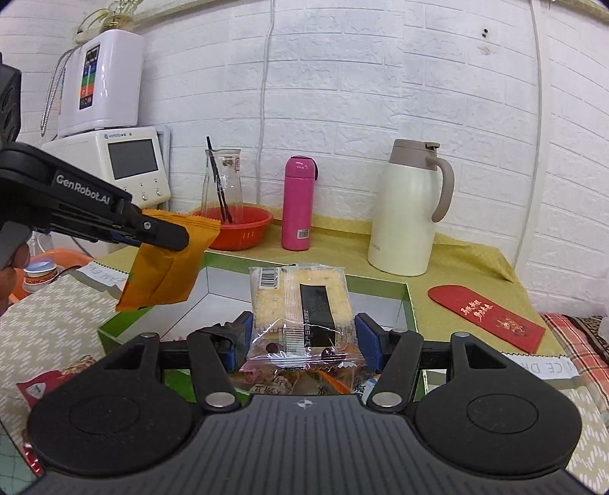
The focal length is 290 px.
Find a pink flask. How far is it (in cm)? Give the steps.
Location: (301, 169)
Endpoints: (295, 250), (302, 156)
Apparent size = sqrt((302 - 295)^2 + (250 - 156)^2) = 94 px
True size: about 20.1 cm
Distance = focal length * true size / apparent size = 290 * 20.1 / 94 = 62.0 cm
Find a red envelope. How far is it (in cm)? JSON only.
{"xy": [487, 315], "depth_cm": 39.2}
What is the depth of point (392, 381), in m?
0.065
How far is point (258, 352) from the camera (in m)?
0.133
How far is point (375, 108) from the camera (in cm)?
56.4
